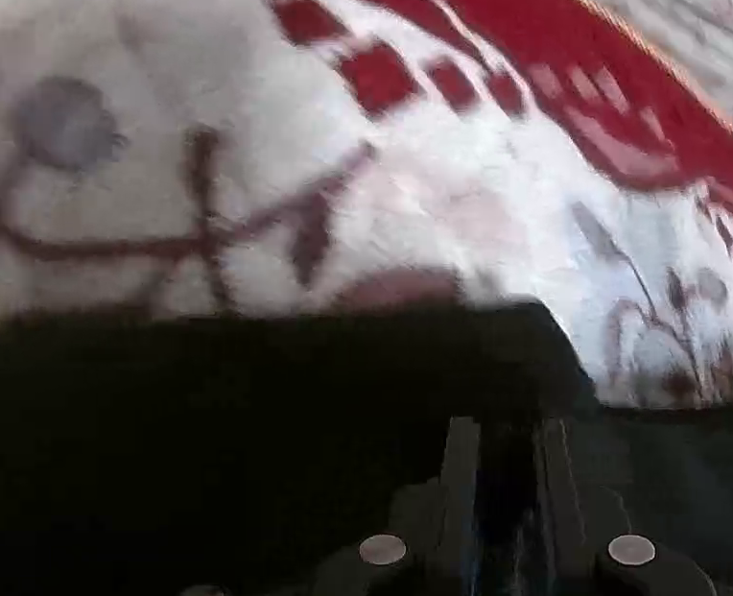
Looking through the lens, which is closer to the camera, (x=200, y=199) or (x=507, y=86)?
(x=200, y=199)

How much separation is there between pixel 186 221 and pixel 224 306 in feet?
0.071

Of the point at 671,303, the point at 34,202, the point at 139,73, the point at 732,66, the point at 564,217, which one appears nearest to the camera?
the point at 34,202

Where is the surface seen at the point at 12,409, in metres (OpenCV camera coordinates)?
(-0.065, 0.019, 0.092)

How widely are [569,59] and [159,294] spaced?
224 mm

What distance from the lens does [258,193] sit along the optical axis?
0.145 metres

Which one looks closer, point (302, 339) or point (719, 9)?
point (302, 339)

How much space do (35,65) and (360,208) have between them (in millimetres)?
96

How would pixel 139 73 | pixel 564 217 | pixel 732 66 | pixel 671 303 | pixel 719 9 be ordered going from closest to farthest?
1. pixel 139 73
2. pixel 564 217
3. pixel 671 303
4. pixel 719 9
5. pixel 732 66

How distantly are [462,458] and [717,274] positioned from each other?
0.798 feet

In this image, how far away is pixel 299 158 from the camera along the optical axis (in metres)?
0.154

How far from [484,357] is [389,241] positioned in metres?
0.045

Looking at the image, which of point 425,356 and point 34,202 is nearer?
point 34,202

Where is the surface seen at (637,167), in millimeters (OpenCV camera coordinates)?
(128, -64, 258)

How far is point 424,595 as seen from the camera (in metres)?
0.073

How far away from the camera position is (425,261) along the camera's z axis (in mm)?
169

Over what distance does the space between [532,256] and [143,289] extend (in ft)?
0.424

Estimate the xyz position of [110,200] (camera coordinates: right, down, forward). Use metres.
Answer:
(-0.059, -0.021, 0.124)

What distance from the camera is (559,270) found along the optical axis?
203mm

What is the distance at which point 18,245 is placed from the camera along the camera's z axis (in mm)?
110

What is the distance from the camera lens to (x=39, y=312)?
0.110 metres

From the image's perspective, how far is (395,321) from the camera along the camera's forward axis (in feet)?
0.469

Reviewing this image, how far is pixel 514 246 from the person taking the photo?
0.192 metres
